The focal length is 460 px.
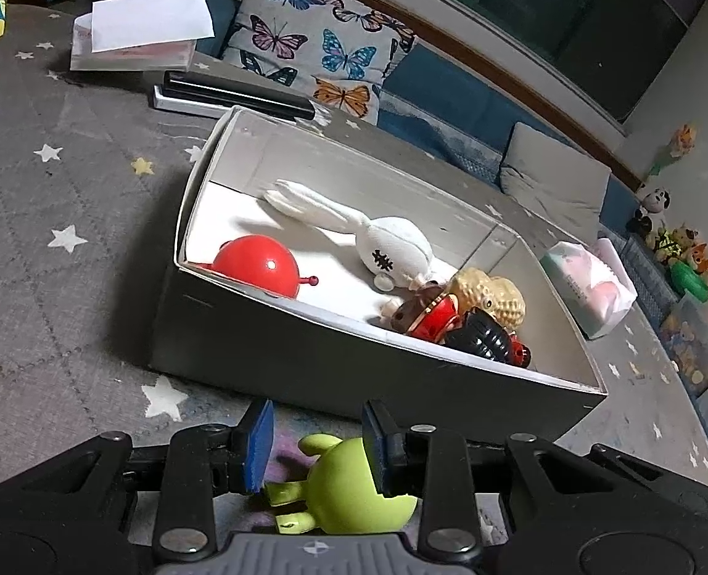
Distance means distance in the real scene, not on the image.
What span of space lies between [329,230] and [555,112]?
2.52 meters

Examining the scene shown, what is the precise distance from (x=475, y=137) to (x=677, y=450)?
1.79 metres

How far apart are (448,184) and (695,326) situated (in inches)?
69.30

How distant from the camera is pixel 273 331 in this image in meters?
0.19

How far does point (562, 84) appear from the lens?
7.963ft

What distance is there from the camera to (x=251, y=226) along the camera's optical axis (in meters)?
0.33

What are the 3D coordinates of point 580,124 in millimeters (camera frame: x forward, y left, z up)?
(2524, -1447, 1032)

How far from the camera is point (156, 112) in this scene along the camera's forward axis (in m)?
0.39

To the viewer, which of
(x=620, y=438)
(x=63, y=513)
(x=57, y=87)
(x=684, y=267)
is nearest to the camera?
(x=63, y=513)

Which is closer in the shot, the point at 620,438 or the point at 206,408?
the point at 206,408

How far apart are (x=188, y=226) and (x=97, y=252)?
9.6cm

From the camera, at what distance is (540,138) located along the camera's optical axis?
6.345ft

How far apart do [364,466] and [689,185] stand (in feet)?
9.28

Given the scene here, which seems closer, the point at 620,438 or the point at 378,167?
the point at 378,167

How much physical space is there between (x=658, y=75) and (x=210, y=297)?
3.54 meters

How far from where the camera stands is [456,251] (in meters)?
0.41

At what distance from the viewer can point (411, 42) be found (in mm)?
1626

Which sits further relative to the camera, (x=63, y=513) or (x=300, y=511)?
(x=300, y=511)

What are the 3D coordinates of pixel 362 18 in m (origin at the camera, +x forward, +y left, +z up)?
(1.526, -0.049, 1.023)

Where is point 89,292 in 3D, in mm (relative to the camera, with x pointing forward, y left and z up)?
(220, 143, -2)

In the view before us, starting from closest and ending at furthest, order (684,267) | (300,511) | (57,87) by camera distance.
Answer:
(300,511)
(57,87)
(684,267)

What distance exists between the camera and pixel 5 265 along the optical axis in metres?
0.20

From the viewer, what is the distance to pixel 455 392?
0.773 feet
